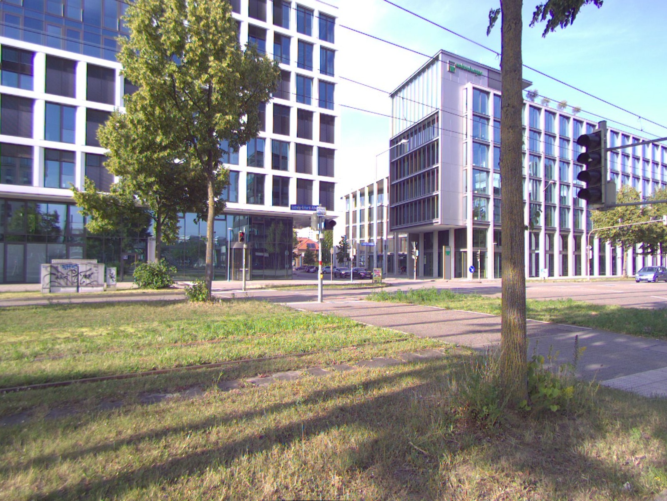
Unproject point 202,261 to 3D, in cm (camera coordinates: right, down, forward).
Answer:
(-427, 36, 1311)

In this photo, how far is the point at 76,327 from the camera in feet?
25.8

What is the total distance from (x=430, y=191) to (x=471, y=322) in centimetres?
4791

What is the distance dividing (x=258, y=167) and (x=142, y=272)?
64.1 feet

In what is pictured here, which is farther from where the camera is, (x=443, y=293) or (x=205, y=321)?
(x=443, y=293)

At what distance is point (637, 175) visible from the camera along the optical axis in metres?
79.4

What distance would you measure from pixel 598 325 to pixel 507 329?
2.29m

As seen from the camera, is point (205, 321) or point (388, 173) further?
point (388, 173)

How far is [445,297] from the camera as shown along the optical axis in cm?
1485

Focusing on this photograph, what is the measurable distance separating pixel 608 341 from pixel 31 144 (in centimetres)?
3610

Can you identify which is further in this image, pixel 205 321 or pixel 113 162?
pixel 113 162

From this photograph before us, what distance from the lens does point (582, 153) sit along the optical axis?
653 centimetres

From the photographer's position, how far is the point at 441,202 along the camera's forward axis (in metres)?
53.4

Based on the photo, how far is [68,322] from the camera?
838cm

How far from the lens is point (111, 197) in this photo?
67.2ft

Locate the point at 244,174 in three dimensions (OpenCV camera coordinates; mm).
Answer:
(-8381, -6859, 38294)

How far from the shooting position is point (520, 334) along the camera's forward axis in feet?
25.6

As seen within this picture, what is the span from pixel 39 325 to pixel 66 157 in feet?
93.0

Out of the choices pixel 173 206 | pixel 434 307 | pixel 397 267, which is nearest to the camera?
pixel 434 307

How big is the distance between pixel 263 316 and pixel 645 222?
59.9 meters

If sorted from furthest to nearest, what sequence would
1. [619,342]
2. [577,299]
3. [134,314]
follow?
[577,299]
[134,314]
[619,342]

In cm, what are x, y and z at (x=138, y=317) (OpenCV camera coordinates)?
(-460, 151, 943)

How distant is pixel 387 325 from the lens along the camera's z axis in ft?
27.4
